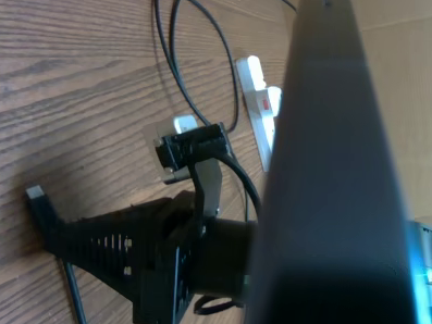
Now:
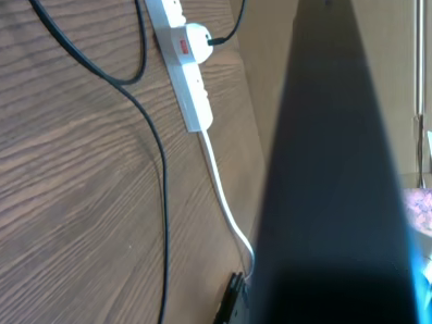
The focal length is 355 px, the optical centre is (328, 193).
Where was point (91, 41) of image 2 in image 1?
[206, 103]
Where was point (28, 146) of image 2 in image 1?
hidden
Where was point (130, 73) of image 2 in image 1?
[228, 125]
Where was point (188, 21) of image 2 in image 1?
[268, 85]
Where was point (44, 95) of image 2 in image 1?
hidden
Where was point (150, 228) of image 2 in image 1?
hidden
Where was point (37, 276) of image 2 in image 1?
hidden
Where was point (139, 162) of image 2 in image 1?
[232, 192]
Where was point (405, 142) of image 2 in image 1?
out of view
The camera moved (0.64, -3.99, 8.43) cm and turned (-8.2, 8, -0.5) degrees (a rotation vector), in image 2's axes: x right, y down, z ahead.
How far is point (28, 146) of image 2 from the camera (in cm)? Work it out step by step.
Same point in image 1: hidden, so can't triangulate
Depth by eye ≈ 27.4 cm
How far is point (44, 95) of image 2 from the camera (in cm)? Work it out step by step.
Same point in image 1: hidden, so can't triangulate
Depth by eye ≈ 29.2 cm
